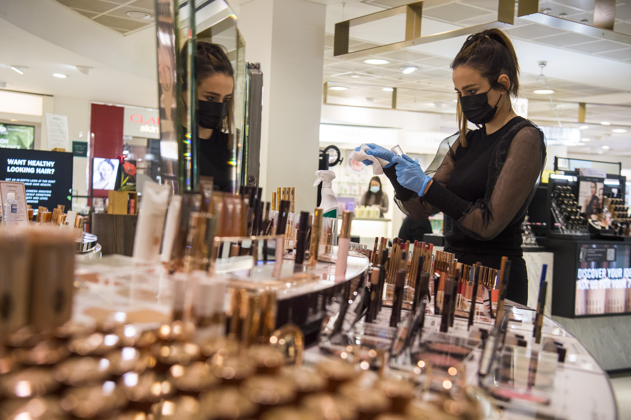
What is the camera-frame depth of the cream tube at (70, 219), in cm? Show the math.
Edge pixels: (73, 211), (68, 226)
Physical size parallel to the image plane ≈ 6.3 cm
Apparent size = √((73 - 68)² + (226 - 211)²) = 16 px
Focal length ≈ 480 px
Depth = focal length × physical size / apparent size = 480 × 6.3 / 16 = 189.0 cm
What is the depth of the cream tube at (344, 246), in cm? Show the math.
Edge pixels: (347, 210), (339, 281)
Physical size parallel to the image plane ≈ 19.2 cm
Apparent size = √((347 - 339)² + (281 - 210)²) = 71 px
Depth = focal length × physical size / apparent size = 480 × 19.2 / 71 = 129.8 cm
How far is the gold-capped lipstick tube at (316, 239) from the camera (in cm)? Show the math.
Edge pixels: (319, 207), (312, 265)
Physical size parallel to the image plane ≈ 17.2 cm
Apparent size = √((319 - 312)² + (265 - 207)²) = 58 px
Depth = focal length × physical size / apparent size = 480 × 17.2 / 58 = 142.3 cm
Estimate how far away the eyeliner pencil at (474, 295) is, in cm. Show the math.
Edge pixels: (478, 261), (469, 327)
Physical size parallel to the image plane ≈ 17.4 cm
Apparent size = √((478 - 469)² + (327 - 261)²) = 67 px
Depth = focal length × physical size / apparent size = 480 × 17.4 / 67 = 124.7 cm
